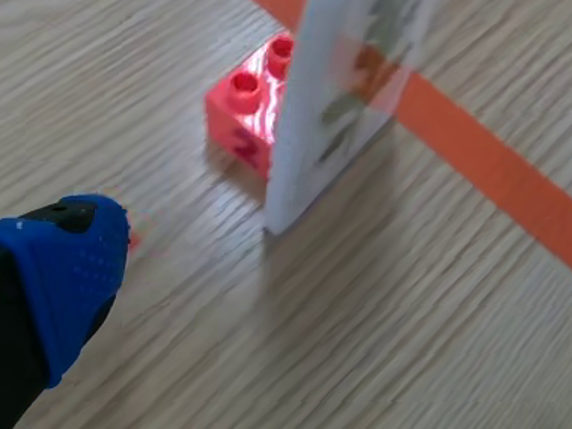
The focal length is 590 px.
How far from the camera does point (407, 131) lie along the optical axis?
0.175 meters

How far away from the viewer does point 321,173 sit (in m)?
0.149

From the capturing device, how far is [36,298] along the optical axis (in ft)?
0.299

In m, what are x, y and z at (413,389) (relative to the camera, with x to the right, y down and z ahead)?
(0.031, 0.043, 0.145)

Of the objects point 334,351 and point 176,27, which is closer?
point 334,351

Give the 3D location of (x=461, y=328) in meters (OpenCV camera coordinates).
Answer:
(0.045, 0.030, 0.152)

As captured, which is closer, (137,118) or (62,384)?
(62,384)

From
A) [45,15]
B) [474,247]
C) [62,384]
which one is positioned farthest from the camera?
[45,15]

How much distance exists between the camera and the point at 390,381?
145 mm

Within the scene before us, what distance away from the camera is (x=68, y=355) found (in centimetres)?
10.1

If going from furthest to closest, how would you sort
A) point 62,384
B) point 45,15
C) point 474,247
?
point 45,15
point 474,247
point 62,384

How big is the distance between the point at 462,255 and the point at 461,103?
0.166 ft

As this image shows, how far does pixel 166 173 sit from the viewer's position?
164 mm

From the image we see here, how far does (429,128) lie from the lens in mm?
176

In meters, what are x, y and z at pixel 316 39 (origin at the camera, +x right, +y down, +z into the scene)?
(0.005, -0.030, 0.100)

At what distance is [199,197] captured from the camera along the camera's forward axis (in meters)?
0.162

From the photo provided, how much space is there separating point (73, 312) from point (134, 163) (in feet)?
0.235

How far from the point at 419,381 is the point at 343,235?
4.2 centimetres

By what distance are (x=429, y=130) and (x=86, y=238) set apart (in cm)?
11.2

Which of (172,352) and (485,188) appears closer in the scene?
(172,352)

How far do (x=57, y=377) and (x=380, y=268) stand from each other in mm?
86

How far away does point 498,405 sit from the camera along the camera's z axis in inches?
5.70
